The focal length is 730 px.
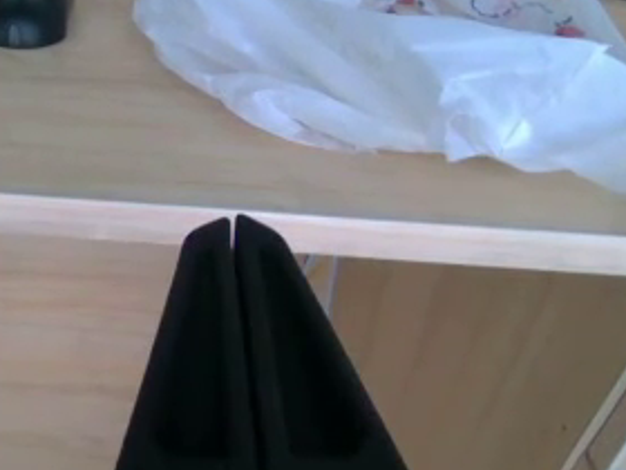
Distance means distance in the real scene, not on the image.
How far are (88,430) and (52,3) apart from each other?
0.768m

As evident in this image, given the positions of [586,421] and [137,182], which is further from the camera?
[586,421]

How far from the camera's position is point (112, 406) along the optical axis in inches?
38.78

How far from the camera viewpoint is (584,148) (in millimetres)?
270

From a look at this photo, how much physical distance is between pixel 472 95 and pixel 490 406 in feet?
0.999

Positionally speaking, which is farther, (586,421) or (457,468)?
(457,468)

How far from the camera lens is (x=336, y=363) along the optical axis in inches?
3.09

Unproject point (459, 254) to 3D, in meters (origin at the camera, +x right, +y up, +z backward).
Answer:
(0.054, -0.008, -0.289)

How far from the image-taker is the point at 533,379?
0.456 m

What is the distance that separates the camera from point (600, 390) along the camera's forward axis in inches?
15.60

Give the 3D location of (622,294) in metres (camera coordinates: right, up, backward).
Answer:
(0.149, -0.030, -0.389)

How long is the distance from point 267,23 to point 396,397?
0.417 metres

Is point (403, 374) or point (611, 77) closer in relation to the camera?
point (611, 77)

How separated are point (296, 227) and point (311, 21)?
92 millimetres

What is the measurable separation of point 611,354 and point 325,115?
0.634 ft

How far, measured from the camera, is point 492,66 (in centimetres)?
25.2

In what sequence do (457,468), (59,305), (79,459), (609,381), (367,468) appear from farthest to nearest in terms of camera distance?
(79,459) → (59,305) → (457,468) → (609,381) → (367,468)

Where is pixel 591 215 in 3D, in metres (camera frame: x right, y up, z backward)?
(0.108, 0.007, -0.314)

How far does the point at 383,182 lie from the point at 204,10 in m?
0.122

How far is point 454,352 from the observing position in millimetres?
563

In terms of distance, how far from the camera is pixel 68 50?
38.6cm

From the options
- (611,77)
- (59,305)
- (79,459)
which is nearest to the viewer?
(611,77)

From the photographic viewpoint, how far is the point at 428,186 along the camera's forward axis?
1.022 feet
